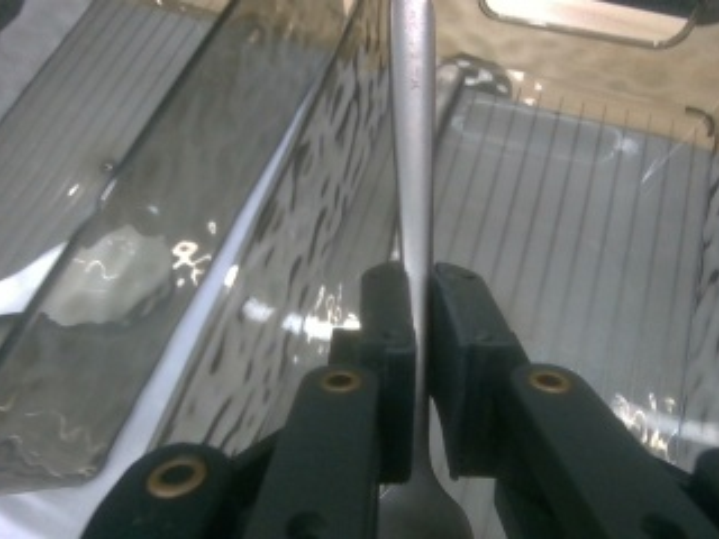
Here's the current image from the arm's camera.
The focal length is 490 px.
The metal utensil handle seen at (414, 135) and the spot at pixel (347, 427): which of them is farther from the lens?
metal utensil handle seen at (414, 135)
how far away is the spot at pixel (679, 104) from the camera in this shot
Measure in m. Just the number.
0.218
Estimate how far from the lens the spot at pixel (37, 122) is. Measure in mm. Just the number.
259
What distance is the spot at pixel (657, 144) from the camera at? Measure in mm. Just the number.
220
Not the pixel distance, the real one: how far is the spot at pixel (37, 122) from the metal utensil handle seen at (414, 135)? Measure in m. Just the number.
0.238
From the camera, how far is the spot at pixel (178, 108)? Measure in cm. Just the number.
16.5
